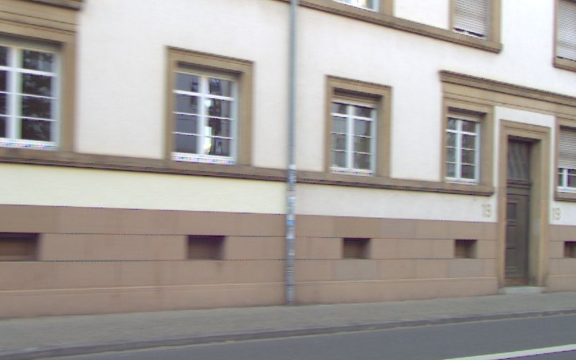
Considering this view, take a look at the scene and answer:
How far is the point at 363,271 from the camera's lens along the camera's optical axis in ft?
45.1

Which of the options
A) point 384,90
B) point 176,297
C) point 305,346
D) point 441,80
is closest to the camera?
point 305,346

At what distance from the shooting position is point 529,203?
17523 millimetres

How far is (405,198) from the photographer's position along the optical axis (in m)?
14.5

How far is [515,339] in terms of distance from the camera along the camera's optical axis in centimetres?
970

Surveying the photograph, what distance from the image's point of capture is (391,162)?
1430 cm

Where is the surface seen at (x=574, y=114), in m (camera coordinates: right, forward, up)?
(7.34, 18.57, 1.61)

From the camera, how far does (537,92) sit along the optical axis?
17.4m

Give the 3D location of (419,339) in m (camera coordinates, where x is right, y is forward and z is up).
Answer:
(1.77, 9.36, -2.11)

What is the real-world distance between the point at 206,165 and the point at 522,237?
31.4ft

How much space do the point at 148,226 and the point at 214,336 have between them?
248 cm

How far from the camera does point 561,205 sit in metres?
18.1

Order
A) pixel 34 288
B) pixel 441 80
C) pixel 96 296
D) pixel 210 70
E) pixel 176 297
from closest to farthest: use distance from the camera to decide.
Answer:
pixel 34 288 → pixel 96 296 → pixel 176 297 → pixel 210 70 → pixel 441 80

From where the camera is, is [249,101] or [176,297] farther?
[249,101]

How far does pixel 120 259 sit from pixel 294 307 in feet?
10.2

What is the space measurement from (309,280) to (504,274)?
21.2 feet

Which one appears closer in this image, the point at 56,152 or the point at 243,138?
the point at 56,152

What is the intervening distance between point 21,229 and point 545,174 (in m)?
13.1

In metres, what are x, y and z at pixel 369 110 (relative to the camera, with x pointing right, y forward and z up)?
(1.63, 14.29, 1.39)

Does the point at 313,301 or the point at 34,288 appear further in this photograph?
the point at 313,301

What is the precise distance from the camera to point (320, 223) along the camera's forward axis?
512 inches

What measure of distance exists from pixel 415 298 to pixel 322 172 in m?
3.14

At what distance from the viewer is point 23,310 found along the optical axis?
9.36 meters
